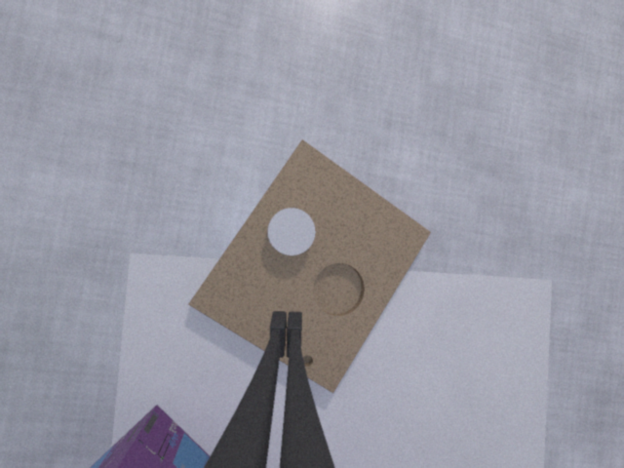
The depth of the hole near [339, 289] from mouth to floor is 0.7 centimeters.
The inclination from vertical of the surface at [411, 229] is 90 degrees.
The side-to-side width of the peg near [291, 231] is 2.8 centimeters.
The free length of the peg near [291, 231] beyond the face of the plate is 1.1 centimeters.
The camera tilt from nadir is 10 degrees.
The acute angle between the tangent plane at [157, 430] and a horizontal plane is 90 degrees.
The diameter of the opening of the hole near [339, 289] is 3.3 centimeters.
